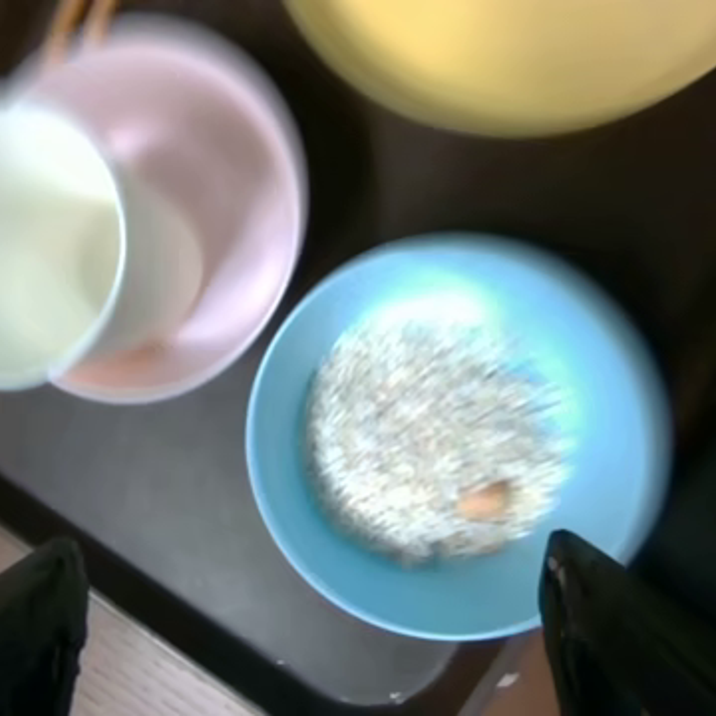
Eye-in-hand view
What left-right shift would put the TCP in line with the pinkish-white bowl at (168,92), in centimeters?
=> left by 4.5 cm
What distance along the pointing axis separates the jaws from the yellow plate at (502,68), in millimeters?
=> 181 mm
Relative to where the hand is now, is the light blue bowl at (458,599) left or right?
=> right
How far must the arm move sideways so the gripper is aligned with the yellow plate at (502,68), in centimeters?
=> right by 7.1 cm
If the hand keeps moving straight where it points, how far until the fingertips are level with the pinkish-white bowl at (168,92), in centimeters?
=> 16.0 cm
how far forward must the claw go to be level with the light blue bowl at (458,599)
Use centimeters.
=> 8.9 cm
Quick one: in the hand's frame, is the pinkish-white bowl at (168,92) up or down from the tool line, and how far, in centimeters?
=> up by 6.2 cm
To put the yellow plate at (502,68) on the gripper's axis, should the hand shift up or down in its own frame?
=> up
